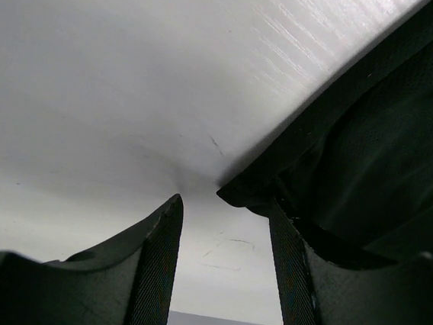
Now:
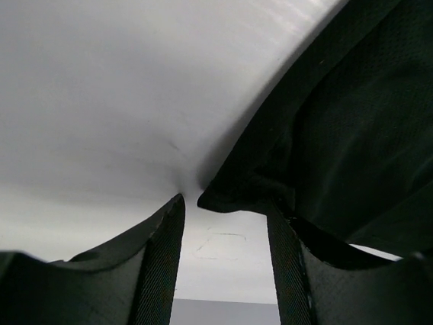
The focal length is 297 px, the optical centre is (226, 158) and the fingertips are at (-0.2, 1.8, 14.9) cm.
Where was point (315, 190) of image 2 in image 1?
[333, 200]
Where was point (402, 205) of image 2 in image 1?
[406, 225]
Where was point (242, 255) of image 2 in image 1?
[246, 265]
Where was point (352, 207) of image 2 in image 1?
[361, 222]
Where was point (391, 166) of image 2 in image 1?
[404, 184]
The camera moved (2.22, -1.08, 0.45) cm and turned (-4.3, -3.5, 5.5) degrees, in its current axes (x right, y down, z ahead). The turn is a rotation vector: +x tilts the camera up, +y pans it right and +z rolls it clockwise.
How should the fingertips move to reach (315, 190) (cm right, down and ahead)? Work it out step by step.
In image 1: (333, 200)
Lens distortion: small
With the camera's turn undone = (333, 200) rotated by (4.3, 3.5, -5.5) degrees = (356, 167)
Shift in x = 356 − 315 = 41 px
Pixels from centre = 356 − 226 = 130 px
Depth = (focal length × move right − pixels from centre × move ahead) / shift = (297 × 2.22 − 130 × 0.45) / 41 = (659.34 − 58.5) / 41 = 600.84 / 41 = 14.7 cm
Right of the camera = (x − centre x) × depth / focal length = (315 − 226) × 14.7 / 297 = 4.4 cm
Down from the camera = (y − centre y) × depth / focal length = (190 − 158) × 14.7 / 297 = 1.6 cm
From the fingertips = (right, down, depth) − fingertips = (4.4, 1.6, 14.7) − (-0.2, 1.8, 14.9) = (4.6, -0.2, -0.2) cm
Between the fingers? maybe
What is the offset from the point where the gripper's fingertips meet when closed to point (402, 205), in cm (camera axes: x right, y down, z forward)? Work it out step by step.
In image 1: (406, 225)
Lens distortion: small
With the camera's turn undone = (406, 225) rotated by (4.3, 3.5, -5.5) degrees = (434, 185)
Shift in x = 434 − 402 = 32 px
Pixels from centre = 434 − 226 = 208 px
Depth = (focal length × move right − pixels from centre × move ahead) / shift = (297 × 2.22 − 208 × 0.45) / 32 = (659.34 − 93.6) / 32 = 565.74 / 32 = 17.7 cm
Right of the camera ≈ 10.7 cm
Down from the camera ≈ 2.9 cm
From the fingertips = (right, down, depth) − fingertips = (10.7, 2.9, 17.7) − (-0.2, 1.8, 14.9) = (10.9, 1.1, 2.8) cm
Between the fingers? no
